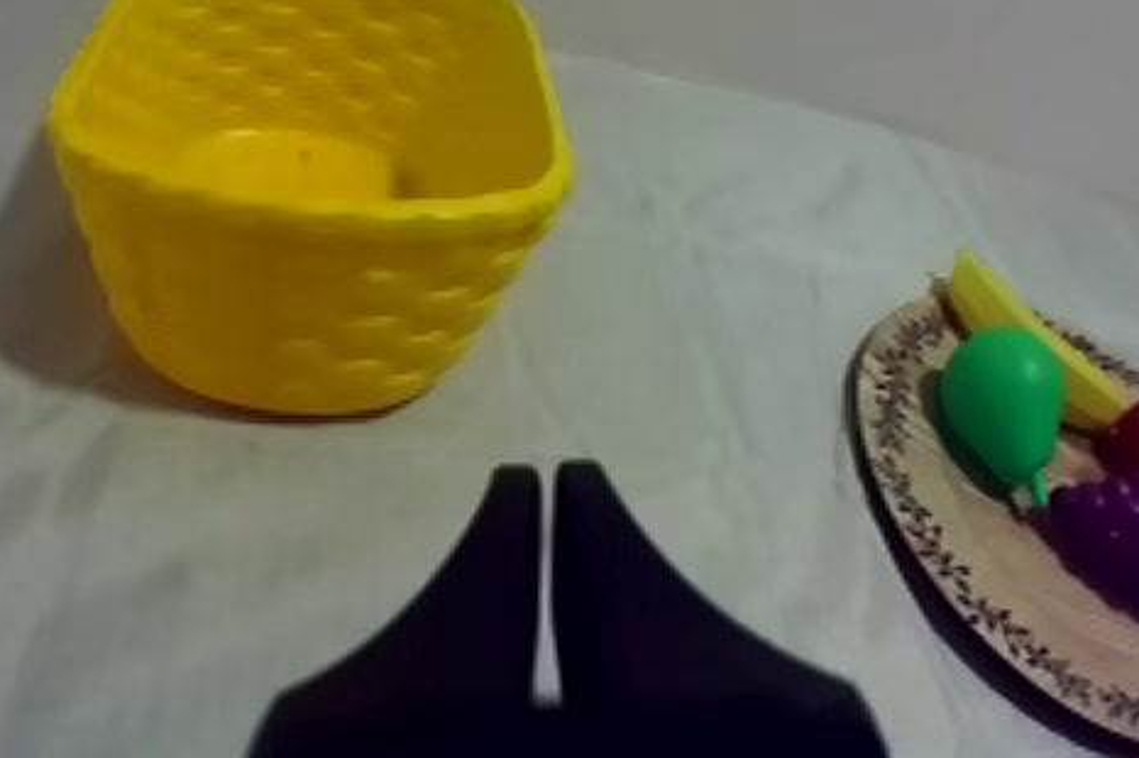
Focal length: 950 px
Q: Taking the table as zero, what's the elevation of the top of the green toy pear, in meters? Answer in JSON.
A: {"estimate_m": 0.054}
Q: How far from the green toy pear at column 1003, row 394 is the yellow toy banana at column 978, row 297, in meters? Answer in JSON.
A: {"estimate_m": 0.104}
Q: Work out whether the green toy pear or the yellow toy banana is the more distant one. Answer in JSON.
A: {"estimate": "yellow toy banana"}
